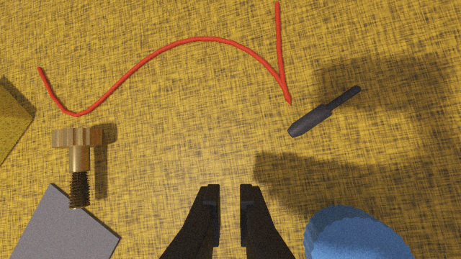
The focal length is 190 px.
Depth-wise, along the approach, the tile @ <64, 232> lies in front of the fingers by seven centimetres.
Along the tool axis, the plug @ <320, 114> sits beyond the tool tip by six centimetres.
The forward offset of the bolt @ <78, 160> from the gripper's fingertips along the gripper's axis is seven centimetres.
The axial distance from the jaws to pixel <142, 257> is five centimetres.
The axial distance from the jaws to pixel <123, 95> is eleven centimetres.
